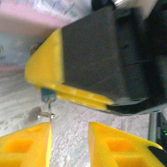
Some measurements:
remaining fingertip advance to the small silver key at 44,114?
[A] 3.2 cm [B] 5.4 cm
[B]

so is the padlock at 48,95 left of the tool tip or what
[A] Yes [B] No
[A]

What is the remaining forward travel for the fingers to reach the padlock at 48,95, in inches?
0.9 in

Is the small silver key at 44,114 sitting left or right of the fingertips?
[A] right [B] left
[B]

